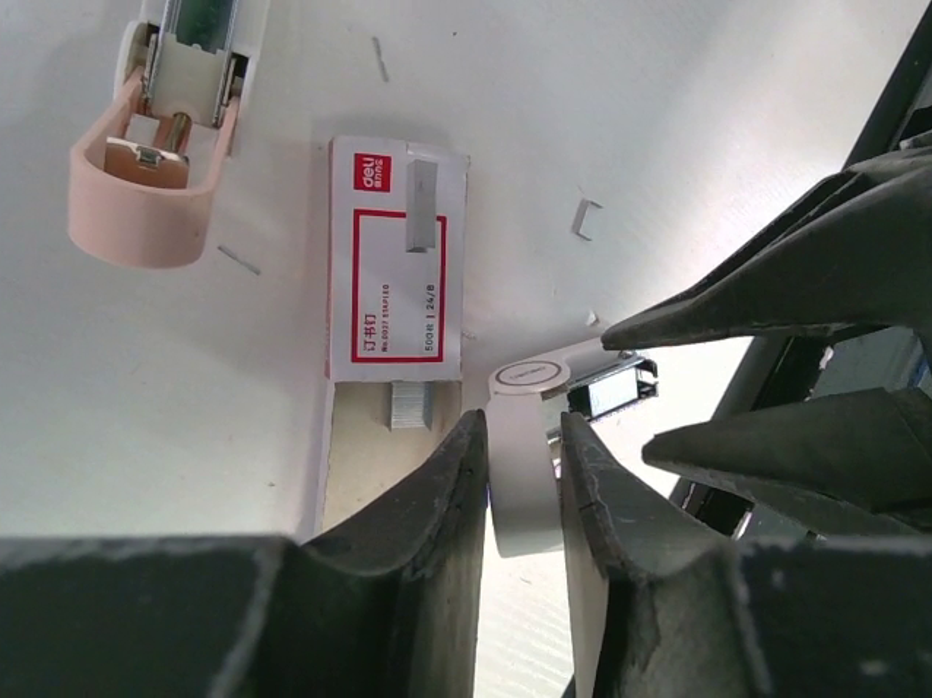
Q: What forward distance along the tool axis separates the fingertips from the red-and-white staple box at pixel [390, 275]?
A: Roughly 4.8 centimeters.
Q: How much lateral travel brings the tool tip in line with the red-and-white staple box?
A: Left: 3.8 centimeters.
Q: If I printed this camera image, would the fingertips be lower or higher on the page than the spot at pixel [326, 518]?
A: Higher.
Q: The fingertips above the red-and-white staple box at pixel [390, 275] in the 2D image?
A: No.
